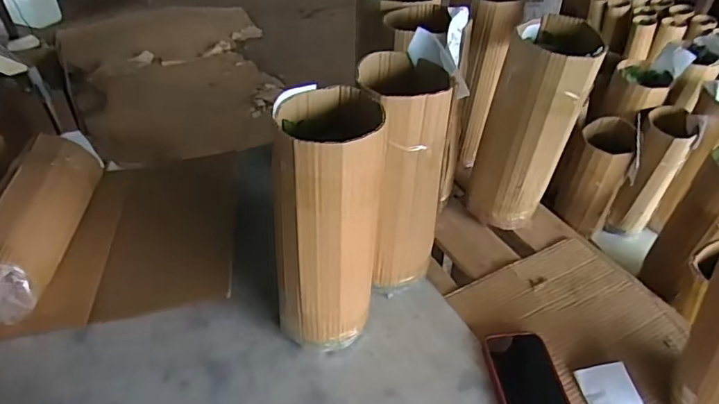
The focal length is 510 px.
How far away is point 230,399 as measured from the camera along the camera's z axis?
620 mm

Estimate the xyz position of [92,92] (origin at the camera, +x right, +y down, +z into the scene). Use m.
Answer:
(-1.303, -0.534, 2.515)

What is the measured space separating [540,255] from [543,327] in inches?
5.37

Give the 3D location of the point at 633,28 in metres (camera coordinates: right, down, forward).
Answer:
(1.336, -0.848, 2.512)

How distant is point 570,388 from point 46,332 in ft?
2.217

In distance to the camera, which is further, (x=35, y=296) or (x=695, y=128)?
(x=695, y=128)

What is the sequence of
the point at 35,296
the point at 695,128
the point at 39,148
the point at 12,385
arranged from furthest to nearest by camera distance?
1. the point at 695,128
2. the point at 39,148
3. the point at 35,296
4. the point at 12,385

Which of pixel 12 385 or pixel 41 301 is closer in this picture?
pixel 12 385

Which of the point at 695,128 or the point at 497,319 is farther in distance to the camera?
the point at 695,128

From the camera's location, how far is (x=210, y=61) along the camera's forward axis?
8.918 ft

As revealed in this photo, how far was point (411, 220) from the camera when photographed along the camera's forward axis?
65.1 cm

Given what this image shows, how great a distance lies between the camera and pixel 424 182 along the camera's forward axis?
0.617 metres

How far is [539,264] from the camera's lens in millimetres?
774

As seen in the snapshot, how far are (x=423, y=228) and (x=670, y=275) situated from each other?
0.646 meters

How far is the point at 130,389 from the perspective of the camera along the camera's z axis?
630 mm

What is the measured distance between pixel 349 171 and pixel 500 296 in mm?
359

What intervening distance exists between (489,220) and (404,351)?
0.278m

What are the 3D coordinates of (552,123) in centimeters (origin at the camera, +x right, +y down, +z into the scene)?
(25.0, -10.2, 66.9)

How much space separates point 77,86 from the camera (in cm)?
254.3

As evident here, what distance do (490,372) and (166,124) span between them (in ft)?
7.757

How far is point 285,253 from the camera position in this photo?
56.1 cm

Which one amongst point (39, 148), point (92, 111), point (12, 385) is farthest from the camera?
point (92, 111)

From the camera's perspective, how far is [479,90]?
83.3 centimetres
